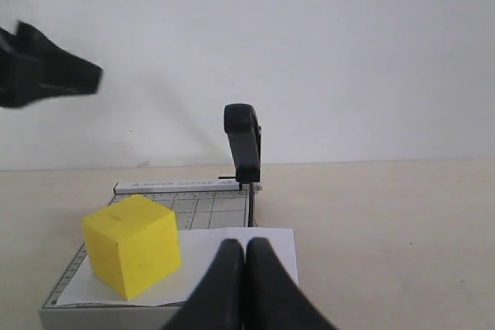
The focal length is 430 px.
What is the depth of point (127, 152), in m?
0.716
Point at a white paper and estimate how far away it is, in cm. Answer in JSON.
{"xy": [199, 244], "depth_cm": 44.8}
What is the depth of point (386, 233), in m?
0.510
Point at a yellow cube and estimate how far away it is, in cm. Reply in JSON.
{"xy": [131, 237], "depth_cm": 36.7}
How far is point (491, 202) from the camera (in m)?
0.560
